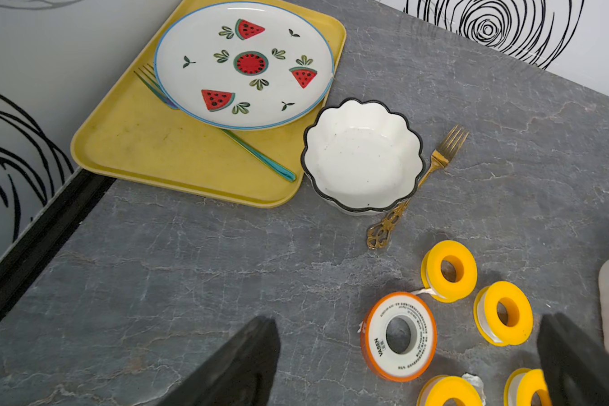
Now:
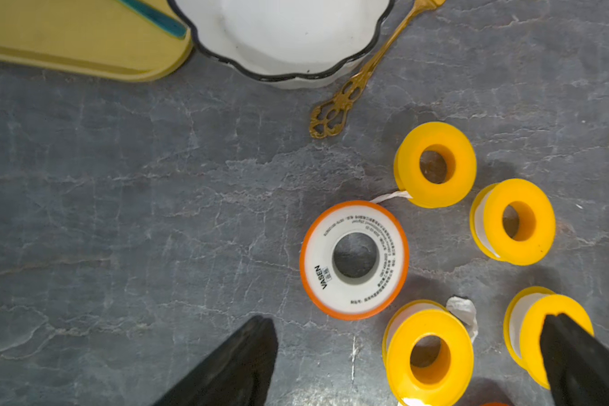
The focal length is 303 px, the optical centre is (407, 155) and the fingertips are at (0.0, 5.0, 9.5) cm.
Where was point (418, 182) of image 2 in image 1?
[440, 282]
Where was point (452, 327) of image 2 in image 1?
[469, 392]
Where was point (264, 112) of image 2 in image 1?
[337, 230]
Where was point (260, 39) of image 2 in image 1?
[340, 184]
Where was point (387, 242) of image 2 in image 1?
[422, 323]
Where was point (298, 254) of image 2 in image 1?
[359, 332]
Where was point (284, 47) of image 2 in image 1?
[355, 189]
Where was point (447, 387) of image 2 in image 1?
out of view
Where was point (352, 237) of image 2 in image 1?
[395, 320]
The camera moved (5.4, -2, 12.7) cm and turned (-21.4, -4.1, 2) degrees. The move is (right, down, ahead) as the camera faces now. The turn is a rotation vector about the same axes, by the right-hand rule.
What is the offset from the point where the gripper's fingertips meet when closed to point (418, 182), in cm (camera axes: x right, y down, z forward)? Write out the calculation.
Same point in image 1: (440, 282)
Lens distortion: small
With the camera's turn undone = (440, 282) rotated by (21.4, 4.1, -2) degrees = (461, 161)
Parallax in x = 461 - 418 = 43 px
Pixels from centre = 461 - 407 = 54 px
Depth = (focal length * move right - pixels from centre * move ahead) / parallax = (303 * 5.4 - 54 * 12.7) / 43 = (1636.2 - 685.8) / 43 = 950.4 / 43 = 22.1 cm
Right of the camera = (x - centre x) * depth / focal length = (418 - 407) * 22.1 / 303 = 0.8 cm
Down from the camera = (y - centre y) * depth / focal length = (182 - 155) * 22.1 / 303 = 2.0 cm
Offset = (right, down, depth) - fingertips = (0.8, 2.0, 22.1) - (0.0, 5.0, 9.5) = (0.8, -3.0, 12.6) cm
Between the fingers? no
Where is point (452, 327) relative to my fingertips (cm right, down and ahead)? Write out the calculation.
Same point in image 1: (469, 392)
Lens distortion: small, but non-square pixels can throw off triangulation
Depth ~ 20.2 cm
Right of the camera ~ 3.0 cm
Down from the camera ~ 10.7 cm
Offset = (right, down, depth) - fingertips = (3.0, 10.7, 20.2) - (0.0, 5.0, 9.5) = (3.0, 5.7, 10.7) cm
Between the fingers? no
